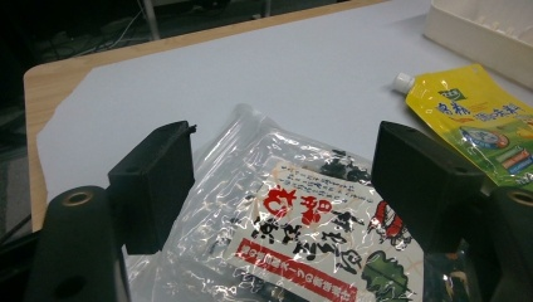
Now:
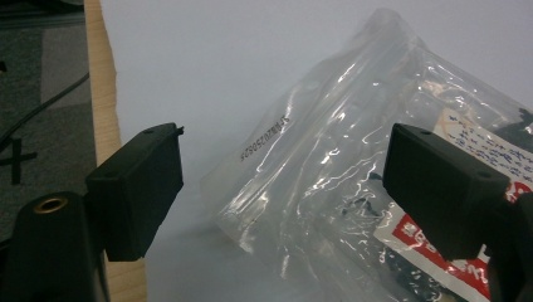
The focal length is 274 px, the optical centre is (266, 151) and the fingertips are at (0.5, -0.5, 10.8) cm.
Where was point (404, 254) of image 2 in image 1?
[250, 271]
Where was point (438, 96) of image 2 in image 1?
[274, 154]
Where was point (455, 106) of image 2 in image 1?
[287, 159]
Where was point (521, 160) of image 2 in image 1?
[327, 184]
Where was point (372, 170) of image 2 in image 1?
[223, 217]
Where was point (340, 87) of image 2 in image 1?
[208, 160]
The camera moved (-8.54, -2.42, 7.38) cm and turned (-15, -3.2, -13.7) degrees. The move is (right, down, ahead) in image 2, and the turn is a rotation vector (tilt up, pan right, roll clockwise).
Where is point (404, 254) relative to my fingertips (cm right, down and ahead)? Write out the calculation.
In image 1: (250, 271)
Lens distortion: small
Without the rotation = (250, 271) rotated by (15, 3.2, 13.7) degrees = (248, 188)
Shift in x = 248 - 404 = -156 px
Pixels from centre = 248 - 266 = -18 px
Depth = (focal length * move right - pixels from centre * move ahead) / shift = (274 * (-8.54) - (-18) * 7.38) / (-156) = (-2339.96 - (-132.84)) / (-156) = -2207.12 / (-156) = 14.1 cm
Right of the camera = (x - centre x) * depth / focal length = (404 - 266) * 14.1 / 274 = 7.1 cm
Down from the camera = (y - centre y) * depth / focal length = (254 - 151) * 14.1 / 274 = 5.3 cm
Offset = (right, down, depth) - fingertips = (7.1, 5.3, 14.1) - (0.5, -0.5, 10.8) = (6.6, 5.8, 3.3) cm
Between the fingers? no
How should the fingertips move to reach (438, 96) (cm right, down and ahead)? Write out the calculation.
In image 1: (274, 154)
Lens distortion: small
Without the rotation = (274, 154) rotated by (15, 3.2, 13.7) degrees = (298, 85)
Shift in x = 298 - 438 = -140 px
Pixels from centre = 298 - 266 = 32 px
Depth = (focal length * move right - pixels from centre * move ahead) / shift = (274 * (-8.54) - 32 * 7.38) / (-140) = (-2339.96 - 236.16) / (-140) = -2576.12 / (-140) = 18.4 cm
Right of the camera = (x - centre x) * depth / focal length = (438 - 266) * 18.4 / 274 = 11.6 cm
Down from the camera = (y - centre y) * depth / focal length = (96 - 151) * 18.4 / 274 = -3.7 cm
Offset = (right, down, depth) - fingertips = (11.6, -3.7, 18.4) - (0.5, -0.5, 10.8) = (11.1, -3.2, 7.6) cm
Between the fingers? no
